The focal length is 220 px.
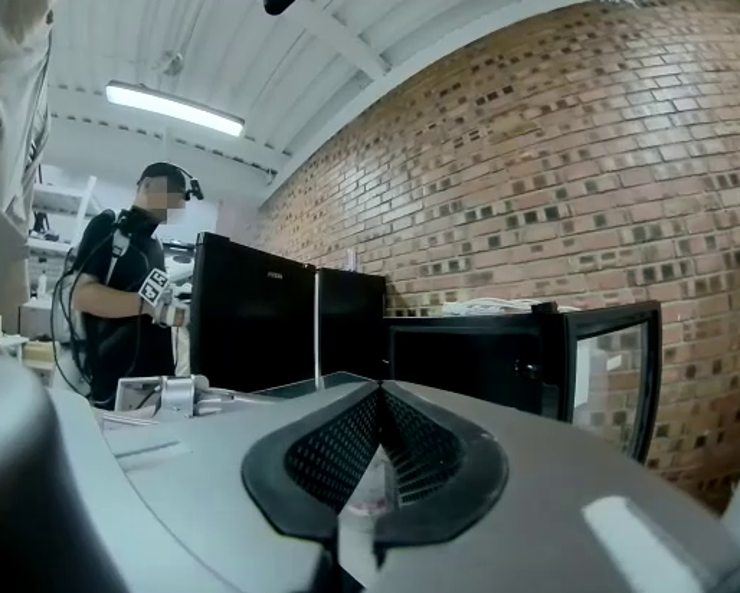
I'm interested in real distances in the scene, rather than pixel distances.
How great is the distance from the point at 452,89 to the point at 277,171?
7.578ft

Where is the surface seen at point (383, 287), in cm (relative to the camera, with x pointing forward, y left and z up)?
(100.8, -6.3, 4.3)

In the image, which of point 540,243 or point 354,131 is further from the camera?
point 354,131

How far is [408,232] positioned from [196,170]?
273.1 cm

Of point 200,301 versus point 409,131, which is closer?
point 200,301

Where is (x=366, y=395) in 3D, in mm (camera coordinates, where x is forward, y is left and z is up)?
(99, 2, -47)

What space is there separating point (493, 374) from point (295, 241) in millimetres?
1743

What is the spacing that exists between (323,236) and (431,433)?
1.496 m

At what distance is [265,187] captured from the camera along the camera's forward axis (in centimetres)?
256.3

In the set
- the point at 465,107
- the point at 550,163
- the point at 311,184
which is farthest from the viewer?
the point at 311,184

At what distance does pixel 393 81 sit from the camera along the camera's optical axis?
1.044m

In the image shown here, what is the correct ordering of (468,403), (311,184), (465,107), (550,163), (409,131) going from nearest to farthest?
(468,403) → (550,163) → (465,107) → (409,131) → (311,184)

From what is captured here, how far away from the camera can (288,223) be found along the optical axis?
189.9 cm

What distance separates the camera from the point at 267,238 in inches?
90.68

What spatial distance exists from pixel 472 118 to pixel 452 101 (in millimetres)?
184

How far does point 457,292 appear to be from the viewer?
2.591 ft

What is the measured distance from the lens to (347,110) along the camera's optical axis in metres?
1.376

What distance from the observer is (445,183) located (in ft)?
2.699

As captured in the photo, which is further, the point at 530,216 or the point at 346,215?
the point at 346,215

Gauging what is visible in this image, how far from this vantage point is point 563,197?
51.5 cm

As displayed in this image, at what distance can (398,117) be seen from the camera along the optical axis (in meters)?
1.013

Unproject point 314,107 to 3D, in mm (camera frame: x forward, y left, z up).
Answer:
(1595, 549, 1772)

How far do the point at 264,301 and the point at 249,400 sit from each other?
0.384 m
